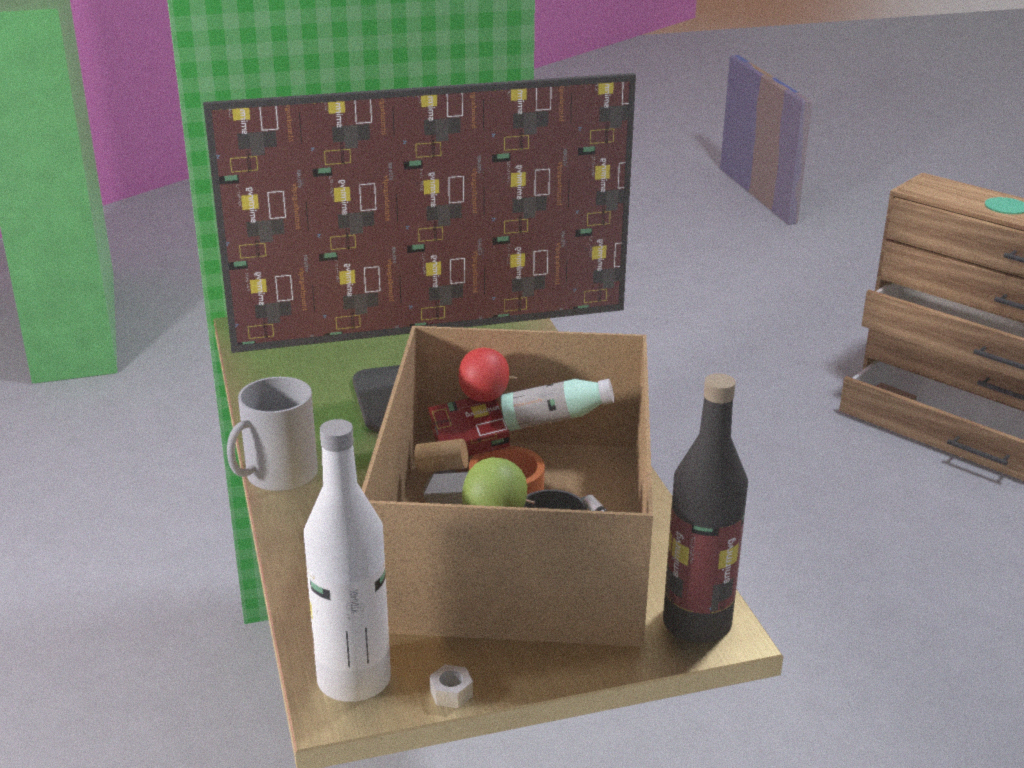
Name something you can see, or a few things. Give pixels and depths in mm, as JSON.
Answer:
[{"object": "bottle", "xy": [554, 402], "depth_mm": 1605}]

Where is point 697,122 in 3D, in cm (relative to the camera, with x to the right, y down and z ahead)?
(70.1, -98.8, 491.8)

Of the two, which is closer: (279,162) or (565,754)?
(279,162)

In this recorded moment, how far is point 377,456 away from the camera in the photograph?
1413 millimetres

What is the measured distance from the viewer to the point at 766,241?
3.926m

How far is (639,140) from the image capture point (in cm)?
473.3

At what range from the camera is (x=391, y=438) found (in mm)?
1508

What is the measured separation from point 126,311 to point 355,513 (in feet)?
8.042

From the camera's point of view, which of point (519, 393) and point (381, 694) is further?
point (519, 393)

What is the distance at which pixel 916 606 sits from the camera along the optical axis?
2425mm

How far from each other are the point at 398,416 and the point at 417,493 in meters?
0.129

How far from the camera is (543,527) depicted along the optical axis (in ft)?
4.346

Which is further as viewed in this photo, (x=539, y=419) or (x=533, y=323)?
(x=533, y=323)

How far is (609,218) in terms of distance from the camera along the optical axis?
178.8 cm

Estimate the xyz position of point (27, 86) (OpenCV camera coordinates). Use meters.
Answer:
(-1.047, -0.643, 2.812)

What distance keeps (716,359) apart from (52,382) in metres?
1.631

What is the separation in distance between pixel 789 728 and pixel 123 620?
1.199 meters

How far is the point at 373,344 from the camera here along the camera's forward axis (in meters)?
1.994
